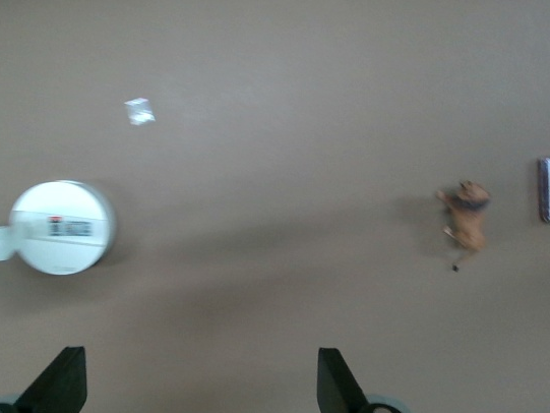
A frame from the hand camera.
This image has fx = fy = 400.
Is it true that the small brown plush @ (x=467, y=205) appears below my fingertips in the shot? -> no
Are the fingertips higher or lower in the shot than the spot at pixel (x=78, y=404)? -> higher
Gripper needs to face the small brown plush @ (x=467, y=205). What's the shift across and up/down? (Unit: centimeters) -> right: 29.9 centimeters; up: 3.7 centimeters
